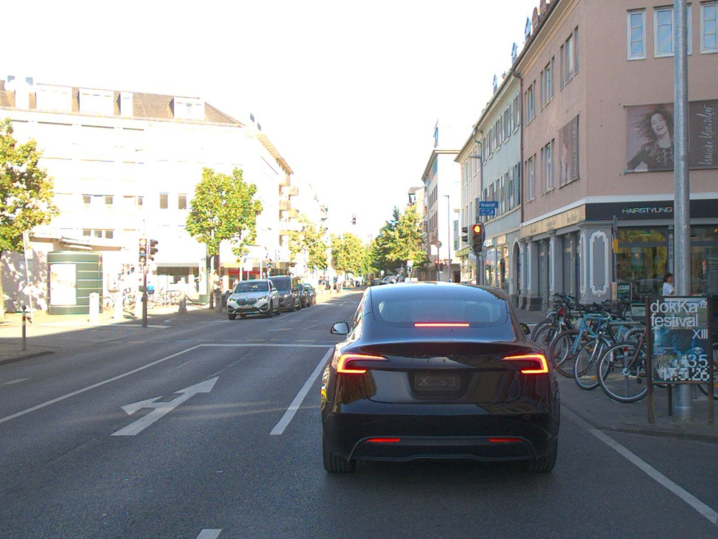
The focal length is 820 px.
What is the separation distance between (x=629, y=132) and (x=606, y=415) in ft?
64.1

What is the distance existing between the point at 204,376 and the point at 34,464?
5934 millimetres

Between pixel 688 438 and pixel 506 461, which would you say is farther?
pixel 688 438

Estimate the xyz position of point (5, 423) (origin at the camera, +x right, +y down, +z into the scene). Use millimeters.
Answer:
(-3932, 1633, 9413)

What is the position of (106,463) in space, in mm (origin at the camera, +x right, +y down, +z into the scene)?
(-2104, 1548, 6998)

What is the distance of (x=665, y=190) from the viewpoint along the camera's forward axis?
26.1 metres

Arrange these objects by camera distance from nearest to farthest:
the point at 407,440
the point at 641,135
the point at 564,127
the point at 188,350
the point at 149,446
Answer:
the point at 407,440, the point at 149,446, the point at 188,350, the point at 641,135, the point at 564,127

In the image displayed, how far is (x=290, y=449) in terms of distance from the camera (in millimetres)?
7395

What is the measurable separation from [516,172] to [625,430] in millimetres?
34673

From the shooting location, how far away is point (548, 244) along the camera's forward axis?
1369 inches

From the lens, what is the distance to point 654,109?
2621cm

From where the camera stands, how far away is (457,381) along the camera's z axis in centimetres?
571

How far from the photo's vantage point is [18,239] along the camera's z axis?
34.6 metres

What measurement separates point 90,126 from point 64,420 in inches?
2981

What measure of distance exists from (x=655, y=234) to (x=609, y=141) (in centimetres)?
595

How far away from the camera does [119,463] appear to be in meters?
7.01

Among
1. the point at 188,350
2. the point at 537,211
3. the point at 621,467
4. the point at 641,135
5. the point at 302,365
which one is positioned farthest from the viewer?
the point at 537,211

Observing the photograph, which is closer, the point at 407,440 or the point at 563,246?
the point at 407,440

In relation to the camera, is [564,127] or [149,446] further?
[564,127]

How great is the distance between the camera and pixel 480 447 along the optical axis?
18.3 ft

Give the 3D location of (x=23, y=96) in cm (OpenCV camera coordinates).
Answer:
(-3252, -1596, 8204)

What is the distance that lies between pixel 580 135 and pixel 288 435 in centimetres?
2233

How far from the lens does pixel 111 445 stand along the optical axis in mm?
7805
